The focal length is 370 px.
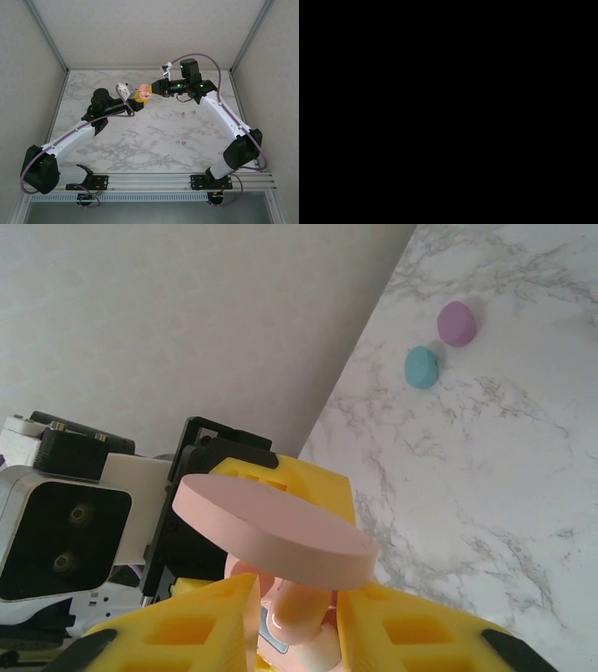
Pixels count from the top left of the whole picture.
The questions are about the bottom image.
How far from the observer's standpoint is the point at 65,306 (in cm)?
53.7

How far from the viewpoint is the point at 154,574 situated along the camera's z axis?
0.532 feet

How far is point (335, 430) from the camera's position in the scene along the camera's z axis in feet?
2.176

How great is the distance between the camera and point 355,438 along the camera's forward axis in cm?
61.1

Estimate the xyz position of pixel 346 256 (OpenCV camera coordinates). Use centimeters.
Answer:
(8.8, -35.6, 66.9)

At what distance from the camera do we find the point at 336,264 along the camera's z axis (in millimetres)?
670

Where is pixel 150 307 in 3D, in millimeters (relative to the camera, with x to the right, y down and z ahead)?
(-236, -228, 583)

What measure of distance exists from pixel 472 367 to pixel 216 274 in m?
0.422

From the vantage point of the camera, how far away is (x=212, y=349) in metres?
0.651

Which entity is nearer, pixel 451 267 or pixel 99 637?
pixel 99 637

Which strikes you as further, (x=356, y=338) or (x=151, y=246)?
(x=356, y=338)

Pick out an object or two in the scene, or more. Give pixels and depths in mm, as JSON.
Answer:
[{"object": "marble tabletop", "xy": [486, 467], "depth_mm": 404}, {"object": "purple earbud", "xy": [456, 322], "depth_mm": 463}, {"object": "teal earbud", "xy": [421, 366], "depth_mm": 492}]

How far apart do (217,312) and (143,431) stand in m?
0.251

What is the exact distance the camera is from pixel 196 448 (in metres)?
0.163

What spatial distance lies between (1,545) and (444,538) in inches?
16.18

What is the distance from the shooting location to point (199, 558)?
16.7 cm

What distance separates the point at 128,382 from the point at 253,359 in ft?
0.722
